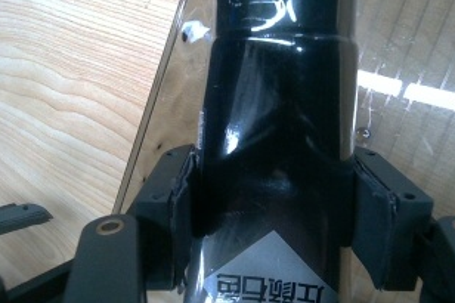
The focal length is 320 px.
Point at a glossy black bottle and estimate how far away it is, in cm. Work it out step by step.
Location: (276, 147)
Edge pixels: (198, 144), (350, 157)
Span in the image = √((350 − 198)² + (157 − 144)²) = 153 px
True span ≈ 3.9 cm
Depth = focal length × true span ÷ span in the image = 320 × 3.9 ÷ 153 = 8.2 cm
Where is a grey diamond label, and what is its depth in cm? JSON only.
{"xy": [265, 288], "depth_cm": 7.9}
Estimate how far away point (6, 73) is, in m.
0.283
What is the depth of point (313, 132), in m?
0.078
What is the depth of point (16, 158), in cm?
27.8
